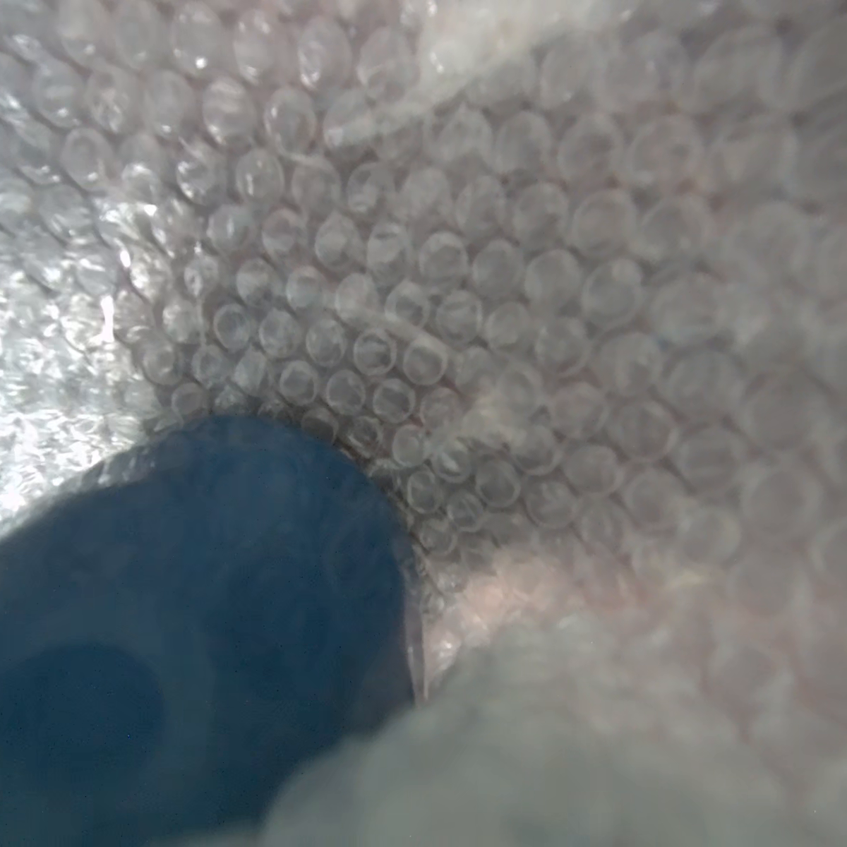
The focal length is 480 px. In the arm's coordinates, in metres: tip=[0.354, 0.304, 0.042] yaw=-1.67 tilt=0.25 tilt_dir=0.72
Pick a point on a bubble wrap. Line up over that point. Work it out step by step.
Bubble wrap: at (625, 260)
Going straight down, the gripper lands at: (376, 594)
Gap right in the picture ≈ 0.046 m
Gap up in the picture ≈ 0.077 m
Picture right, in the arm's axes = (cos(yaw), sin(yaw)) = (cos(-1.67), sin(-1.67)) = (-0.099, -0.995)
Picture up, in the arm's axes = (-sin(yaw), cos(yaw)) = (0.995, -0.099)
Move = gap right × picture right + gap up × picture up = 0.046 × (-0.099, -0.995) + 0.077 × (0.995, -0.099) = (0.072, -0.053) m
New position = tip + move = (0.354, 0.304) + (0.072, -0.053) = (0.426, 0.251) m
Length of the move = √(0.072² + (-0.053)²) = 0.089 m
Lined up before the move (within 0.02 m)? 0.089 ≥ 0.02, so no
